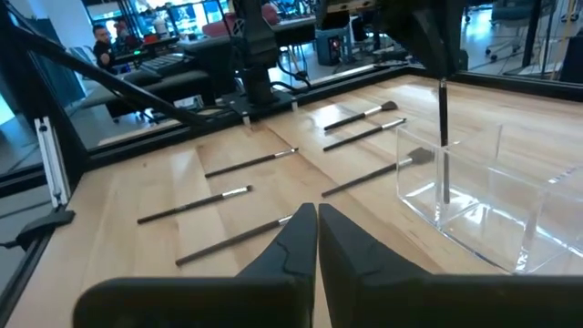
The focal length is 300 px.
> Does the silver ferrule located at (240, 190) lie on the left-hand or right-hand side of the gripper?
left
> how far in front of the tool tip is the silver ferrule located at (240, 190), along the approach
9.5 in
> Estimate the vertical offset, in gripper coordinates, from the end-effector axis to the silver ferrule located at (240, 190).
4.1 in down
